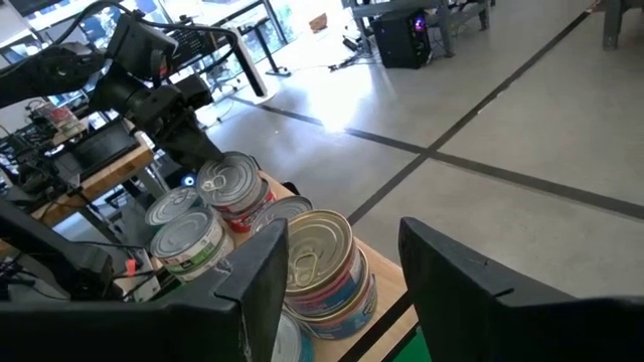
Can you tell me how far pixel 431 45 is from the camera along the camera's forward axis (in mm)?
3216

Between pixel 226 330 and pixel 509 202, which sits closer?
pixel 226 330

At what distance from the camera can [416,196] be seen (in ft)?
6.051

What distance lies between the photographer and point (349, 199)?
2.056 meters

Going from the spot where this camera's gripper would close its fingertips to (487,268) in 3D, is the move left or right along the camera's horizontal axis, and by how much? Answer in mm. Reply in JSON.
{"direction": "right", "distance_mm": 26}

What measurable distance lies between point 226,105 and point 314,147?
99.14 inches

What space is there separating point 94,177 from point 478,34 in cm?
345.6

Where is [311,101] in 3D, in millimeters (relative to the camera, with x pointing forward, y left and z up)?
(3647, 97, 871)

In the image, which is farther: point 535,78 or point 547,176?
point 535,78

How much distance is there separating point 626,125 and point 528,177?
561 millimetres

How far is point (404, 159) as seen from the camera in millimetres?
2165

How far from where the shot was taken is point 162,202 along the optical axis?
498 millimetres

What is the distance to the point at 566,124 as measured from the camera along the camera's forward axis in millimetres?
1807

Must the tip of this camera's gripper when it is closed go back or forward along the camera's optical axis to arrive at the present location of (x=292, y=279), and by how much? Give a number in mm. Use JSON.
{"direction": "forward", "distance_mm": 151}

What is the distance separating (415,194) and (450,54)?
6.172 ft

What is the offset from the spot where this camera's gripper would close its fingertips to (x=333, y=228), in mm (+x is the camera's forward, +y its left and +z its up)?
(175, -1, -24)

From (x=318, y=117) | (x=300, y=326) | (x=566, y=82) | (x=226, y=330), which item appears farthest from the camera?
(x=318, y=117)

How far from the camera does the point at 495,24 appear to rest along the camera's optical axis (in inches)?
127.78

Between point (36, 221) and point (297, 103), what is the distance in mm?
3361

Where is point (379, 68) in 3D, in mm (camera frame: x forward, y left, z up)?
(3552, -647, 1199)

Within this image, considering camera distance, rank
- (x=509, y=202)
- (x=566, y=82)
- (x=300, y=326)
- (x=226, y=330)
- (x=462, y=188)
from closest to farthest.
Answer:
(x=226, y=330) → (x=300, y=326) → (x=509, y=202) → (x=462, y=188) → (x=566, y=82)

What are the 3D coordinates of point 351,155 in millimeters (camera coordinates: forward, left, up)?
(2459, -235, 180)

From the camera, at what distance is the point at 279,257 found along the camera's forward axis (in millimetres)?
85

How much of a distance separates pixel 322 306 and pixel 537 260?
1354 millimetres

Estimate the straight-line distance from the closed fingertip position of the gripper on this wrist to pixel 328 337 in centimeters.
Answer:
21.5

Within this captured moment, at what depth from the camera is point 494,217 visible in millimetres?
1526

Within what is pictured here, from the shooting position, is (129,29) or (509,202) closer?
(129,29)
